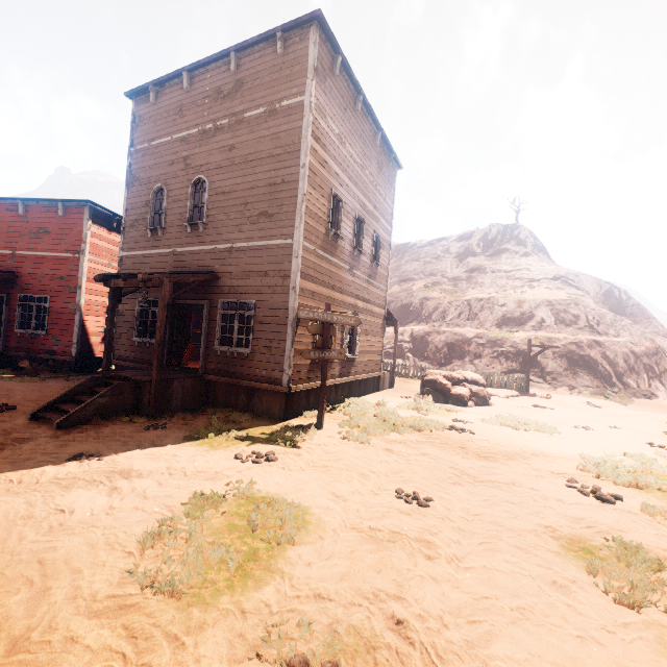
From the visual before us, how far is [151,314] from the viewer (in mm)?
11781

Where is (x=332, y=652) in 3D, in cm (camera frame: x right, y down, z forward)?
(0, 248, 259)

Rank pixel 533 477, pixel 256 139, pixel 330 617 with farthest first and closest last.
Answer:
pixel 256 139, pixel 533 477, pixel 330 617

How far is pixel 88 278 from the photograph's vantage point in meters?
13.4

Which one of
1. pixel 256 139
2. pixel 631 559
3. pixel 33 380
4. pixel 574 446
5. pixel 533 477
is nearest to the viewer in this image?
pixel 631 559

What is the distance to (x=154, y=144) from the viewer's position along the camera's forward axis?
12.1 m

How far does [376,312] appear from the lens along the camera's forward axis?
15.0 metres

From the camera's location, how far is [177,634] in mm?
2686

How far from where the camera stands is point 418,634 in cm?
284

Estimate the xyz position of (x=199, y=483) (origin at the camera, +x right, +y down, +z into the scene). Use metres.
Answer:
(-2.11, 2.36, 5.26)

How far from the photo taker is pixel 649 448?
936 centimetres

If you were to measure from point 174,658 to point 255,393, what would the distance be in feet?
23.7

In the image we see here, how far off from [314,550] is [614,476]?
21.4ft

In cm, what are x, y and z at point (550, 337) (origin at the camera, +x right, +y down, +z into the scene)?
(1496, 25, 2295)

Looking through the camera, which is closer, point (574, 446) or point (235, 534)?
point (235, 534)

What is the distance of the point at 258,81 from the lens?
10.0 m

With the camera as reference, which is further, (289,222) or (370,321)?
(370,321)

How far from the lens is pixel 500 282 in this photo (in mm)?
34781

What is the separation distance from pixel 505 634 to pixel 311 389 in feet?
25.7

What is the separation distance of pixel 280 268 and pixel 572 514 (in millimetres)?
8110

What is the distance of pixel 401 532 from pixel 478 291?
110 feet

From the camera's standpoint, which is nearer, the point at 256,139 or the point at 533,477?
the point at 533,477

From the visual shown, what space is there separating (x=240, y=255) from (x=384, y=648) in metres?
9.35
